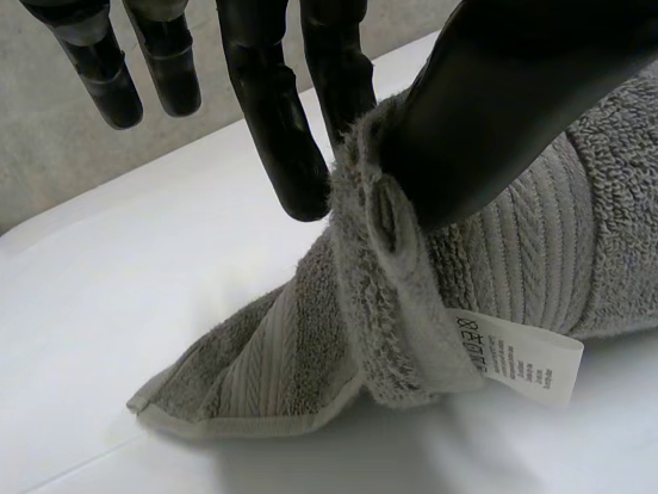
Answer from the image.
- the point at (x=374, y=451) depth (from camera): 8 inches
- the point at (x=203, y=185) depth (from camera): 21 inches
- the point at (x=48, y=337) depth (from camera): 14 inches
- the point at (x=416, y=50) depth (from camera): 28 inches
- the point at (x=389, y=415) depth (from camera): 8 inches
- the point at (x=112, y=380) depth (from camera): 11 inches
